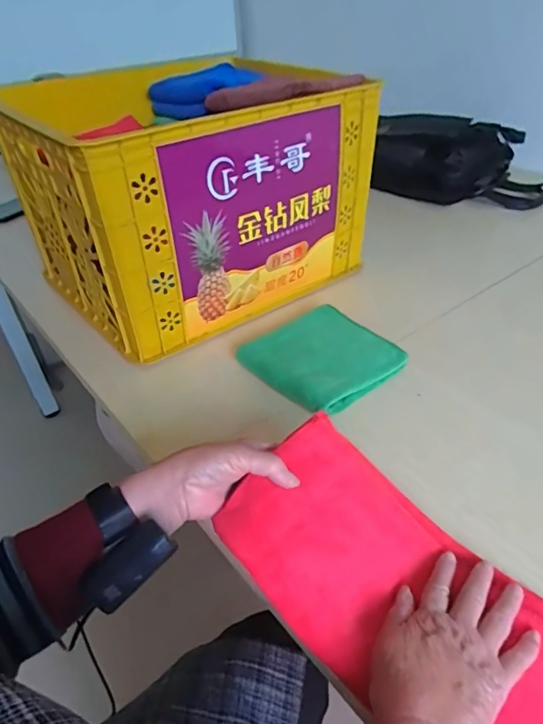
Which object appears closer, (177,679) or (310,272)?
(177,679)

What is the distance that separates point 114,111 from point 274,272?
0.469 meters

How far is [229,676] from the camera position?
49.0 centimetres

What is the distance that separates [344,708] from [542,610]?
65.2 cm

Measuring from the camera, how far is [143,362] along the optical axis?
701 mm

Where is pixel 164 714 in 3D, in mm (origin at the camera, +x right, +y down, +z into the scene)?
(-106, 351, 458)

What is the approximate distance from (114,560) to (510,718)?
30.2 centimetres

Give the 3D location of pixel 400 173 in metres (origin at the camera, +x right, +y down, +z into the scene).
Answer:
(0.348, -0.506, 1.354)

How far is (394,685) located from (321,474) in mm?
169

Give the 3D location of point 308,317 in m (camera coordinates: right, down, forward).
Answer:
(0.054, -0.064, 0.720)

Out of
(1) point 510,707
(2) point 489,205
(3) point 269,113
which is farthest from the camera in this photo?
(2) point 489,205

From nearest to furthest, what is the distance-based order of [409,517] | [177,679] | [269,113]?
[409,517]
[177,679]
[269,113]

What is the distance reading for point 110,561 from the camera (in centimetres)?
35.3

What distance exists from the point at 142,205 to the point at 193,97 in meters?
0.400

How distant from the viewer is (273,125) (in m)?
0.657

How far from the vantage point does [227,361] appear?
0.682 meters

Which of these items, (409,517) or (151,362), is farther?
(151,362)

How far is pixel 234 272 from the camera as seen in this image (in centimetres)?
71.5

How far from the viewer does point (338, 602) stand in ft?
1.242

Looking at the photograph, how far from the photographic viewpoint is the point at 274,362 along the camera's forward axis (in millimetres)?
663

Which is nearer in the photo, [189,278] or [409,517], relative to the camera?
[409,517]

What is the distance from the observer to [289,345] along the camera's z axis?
0.679 meters

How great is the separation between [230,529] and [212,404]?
252mm
